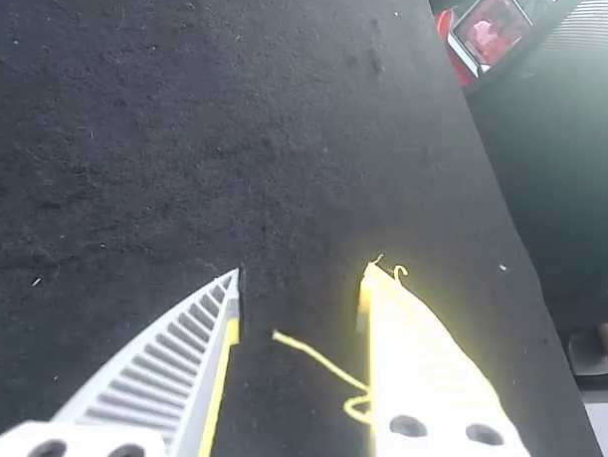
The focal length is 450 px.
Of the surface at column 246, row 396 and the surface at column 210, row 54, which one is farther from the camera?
surface at column 210, row 54

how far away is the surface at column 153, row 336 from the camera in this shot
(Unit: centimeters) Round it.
10

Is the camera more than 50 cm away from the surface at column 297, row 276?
no

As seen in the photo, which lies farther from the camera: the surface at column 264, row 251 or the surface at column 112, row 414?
surface at column 264, row 251

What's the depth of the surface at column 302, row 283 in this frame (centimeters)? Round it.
24

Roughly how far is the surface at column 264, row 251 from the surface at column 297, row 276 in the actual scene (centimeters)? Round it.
2

